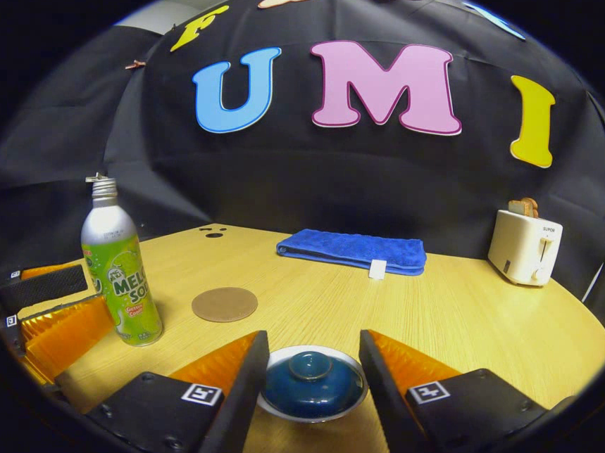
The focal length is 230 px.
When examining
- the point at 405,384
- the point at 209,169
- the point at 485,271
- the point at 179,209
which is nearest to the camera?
the point at 405,384

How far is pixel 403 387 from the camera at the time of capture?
0.07 metres

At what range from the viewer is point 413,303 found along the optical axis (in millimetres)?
307

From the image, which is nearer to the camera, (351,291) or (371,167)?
(351,291)

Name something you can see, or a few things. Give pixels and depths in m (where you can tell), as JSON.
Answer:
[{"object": "white toaster", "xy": [524, 245]}, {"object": "folded blue towel", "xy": [353, 250], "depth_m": 0.522}, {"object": "bottle", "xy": [117, 275]}, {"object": "teacup", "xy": [311, 382], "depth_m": 0.099}]

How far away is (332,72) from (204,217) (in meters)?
0.72

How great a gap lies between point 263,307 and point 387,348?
0.23 m

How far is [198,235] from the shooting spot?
2.342 ft

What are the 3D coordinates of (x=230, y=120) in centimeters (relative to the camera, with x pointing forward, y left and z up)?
(60.3, 22.4, 37.3)

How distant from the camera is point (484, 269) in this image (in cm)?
42.8

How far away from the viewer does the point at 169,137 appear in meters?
0.71

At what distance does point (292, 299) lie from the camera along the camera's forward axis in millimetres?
328

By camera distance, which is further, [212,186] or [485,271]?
[212,186]

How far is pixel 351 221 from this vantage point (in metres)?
0.63

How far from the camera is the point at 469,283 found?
1.186 ft

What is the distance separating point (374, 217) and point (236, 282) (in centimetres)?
40.7

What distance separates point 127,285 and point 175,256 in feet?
1.19

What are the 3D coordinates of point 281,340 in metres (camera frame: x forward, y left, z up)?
(0.225, 0.025, -0.146)
